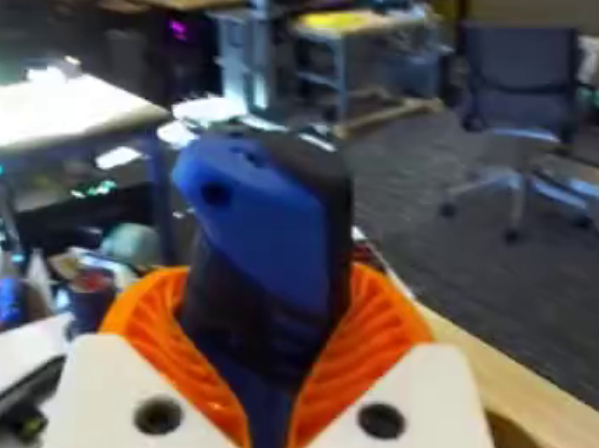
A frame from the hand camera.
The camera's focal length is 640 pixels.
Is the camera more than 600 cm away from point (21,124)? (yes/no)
No
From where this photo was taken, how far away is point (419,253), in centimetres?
290 cm
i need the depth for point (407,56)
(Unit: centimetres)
495 cm
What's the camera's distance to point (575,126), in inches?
109 in
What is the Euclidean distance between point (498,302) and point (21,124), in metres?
1.92 m
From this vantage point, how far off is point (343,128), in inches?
176 in
